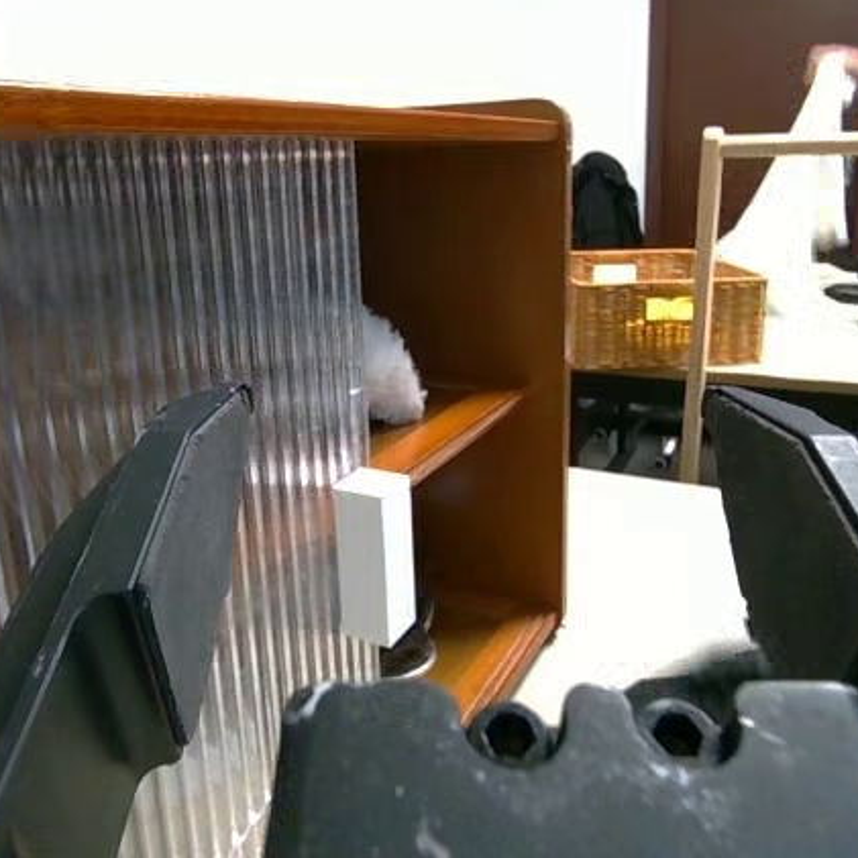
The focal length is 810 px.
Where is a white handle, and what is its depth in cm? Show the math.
Position in the image: (373, 551)
Endpoints: (371, 469), (377, 644)
Apparent size = √((377 − 371)² + (644 − 469)²) = 175 px
Real size ≈ 7.4 cm
Depth = focal length × real size ÷ apparent size = 810 × 7.4 ÷ 175 = 34.3 cm
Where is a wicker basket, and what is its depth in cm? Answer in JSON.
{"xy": [665, 306], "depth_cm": 105.8}
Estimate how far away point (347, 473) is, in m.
0.34
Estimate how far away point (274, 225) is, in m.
0.28
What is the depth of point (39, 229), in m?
0.20
